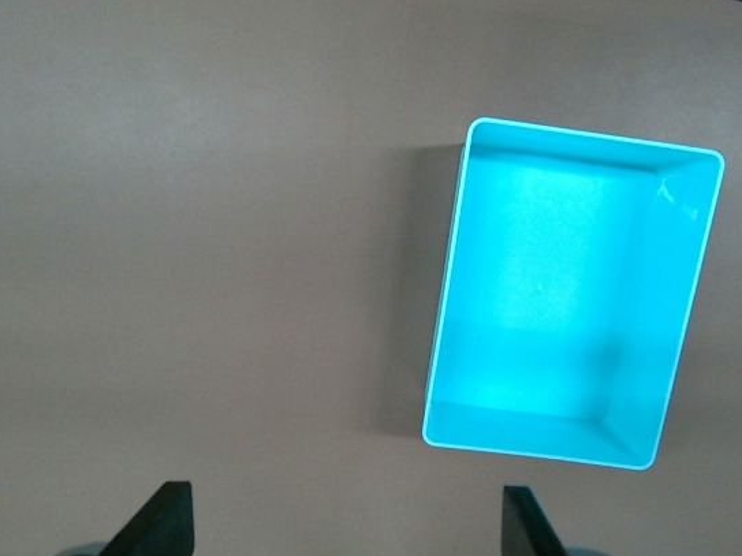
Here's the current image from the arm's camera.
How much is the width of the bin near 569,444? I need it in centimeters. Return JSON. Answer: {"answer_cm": 25}
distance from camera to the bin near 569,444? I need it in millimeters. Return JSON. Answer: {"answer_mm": 576}
